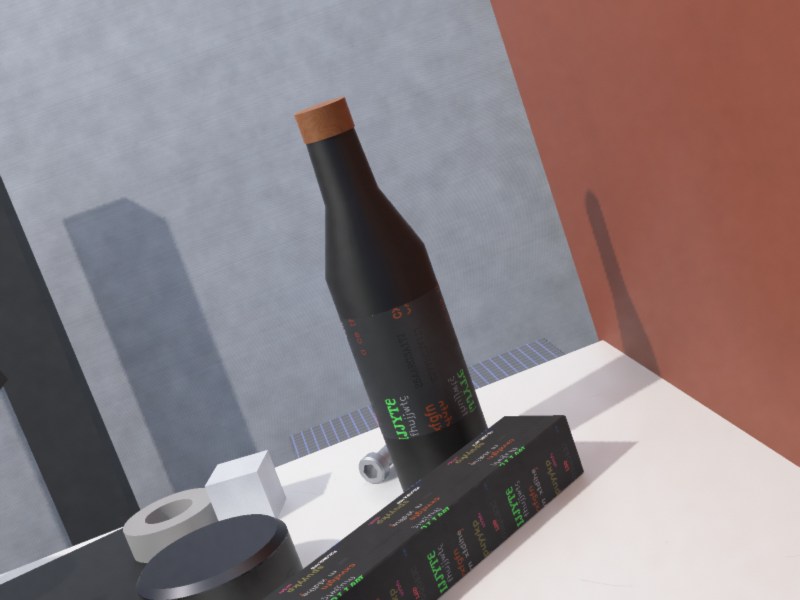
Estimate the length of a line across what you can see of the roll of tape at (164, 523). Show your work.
Actual size ≈ 5.6 cm
Edge pixels: (129, 544), (208, 498)
Apparent size = √((208 - 129)² + (544 - 498)²) = 91 px
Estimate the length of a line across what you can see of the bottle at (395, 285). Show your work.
Actual size ≈ 5.8 cm
Edge pixels: (336, 307), (433, 272)
Apparent size = √((433 - 336)² + (307 - 272)²) = 103 px
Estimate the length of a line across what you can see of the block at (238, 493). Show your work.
Actual size ≈ 4.5 cm
Edge pixels: (211, 502), (279, 482)
Apparent size = √((279 - 211)² + (502 - 482)²) = 71 px
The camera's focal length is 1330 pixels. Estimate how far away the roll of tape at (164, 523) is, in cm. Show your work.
Distance from the camera = focal length · actual size / apparent size = 1330 · 5.6 / 91 = 81.8 cm
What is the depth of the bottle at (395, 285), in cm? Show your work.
Distance from the camera = focal length · actual size / apparent size = 1330 · 5.8 / 103 = 74.9 cm
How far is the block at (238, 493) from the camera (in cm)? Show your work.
Distance from the camera = focal length · actual size / apparent size = 1330 · 4.5 / 71 = 84.3 cm
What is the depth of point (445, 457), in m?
0.75
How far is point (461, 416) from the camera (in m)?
0.75
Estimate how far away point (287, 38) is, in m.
2.96
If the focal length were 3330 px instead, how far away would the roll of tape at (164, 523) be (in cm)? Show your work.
Distance from the camera = focal length · actual size / apparent size = 3330 · 5.6 / 91 = 204.9 cm
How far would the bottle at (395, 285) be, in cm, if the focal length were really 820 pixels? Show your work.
Distance from the camera = focal length · actual size / apparent size = 820 · 5.8 / 103 = 46.2 cm
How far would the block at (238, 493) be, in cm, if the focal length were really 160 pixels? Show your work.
Distance from the camera = focal length · actual size / apparent size = 160 · 4.5 / 71 = 10.1 cm
